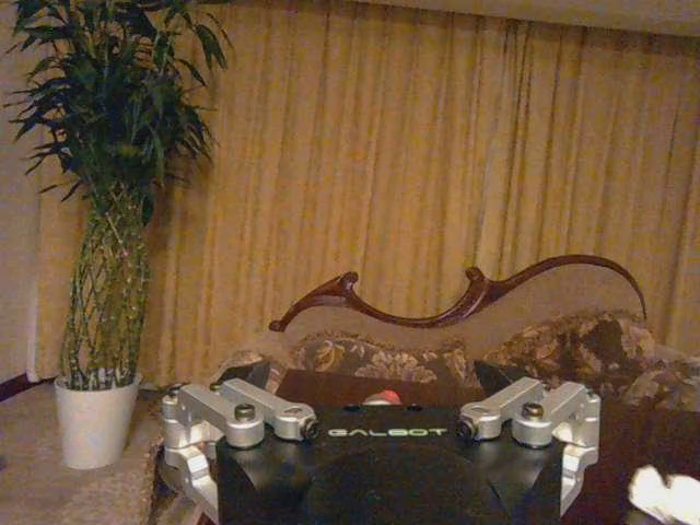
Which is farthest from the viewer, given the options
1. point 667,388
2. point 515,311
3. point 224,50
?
point 224,50

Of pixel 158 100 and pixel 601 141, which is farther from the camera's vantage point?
pixel 601 141

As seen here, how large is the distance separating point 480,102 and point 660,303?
1.569 metres

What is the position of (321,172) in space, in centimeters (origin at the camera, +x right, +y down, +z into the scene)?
(-16.8, -53.3, 241.0)

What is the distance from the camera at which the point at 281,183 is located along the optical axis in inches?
95.18

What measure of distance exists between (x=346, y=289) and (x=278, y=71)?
131.3cm

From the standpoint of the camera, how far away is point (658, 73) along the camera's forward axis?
2403 millimetres

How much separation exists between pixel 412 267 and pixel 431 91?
0.987 metres

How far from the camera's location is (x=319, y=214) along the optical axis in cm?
243.3

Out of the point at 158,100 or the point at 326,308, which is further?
the point at 326,308

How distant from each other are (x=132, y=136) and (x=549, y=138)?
2.118 meters

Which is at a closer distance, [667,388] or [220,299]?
[667,388]

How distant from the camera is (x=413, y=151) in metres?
2.406

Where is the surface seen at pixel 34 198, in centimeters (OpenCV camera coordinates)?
(-175.2, -38.2, 236.3)

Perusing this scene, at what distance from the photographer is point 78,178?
2314 millimetres

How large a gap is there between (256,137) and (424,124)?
942 mm

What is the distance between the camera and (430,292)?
248.2 cm

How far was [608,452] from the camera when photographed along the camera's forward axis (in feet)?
1.888

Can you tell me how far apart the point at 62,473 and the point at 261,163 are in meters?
1.702

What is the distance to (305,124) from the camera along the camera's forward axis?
7.843ft

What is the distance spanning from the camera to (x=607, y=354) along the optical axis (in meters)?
1.652

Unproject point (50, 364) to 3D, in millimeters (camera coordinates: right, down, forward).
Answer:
(-1730, 561, 2459)

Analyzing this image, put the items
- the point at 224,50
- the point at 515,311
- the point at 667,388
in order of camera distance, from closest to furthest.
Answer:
the point at 667,388 → the point at 515,311 → the point at 224,50
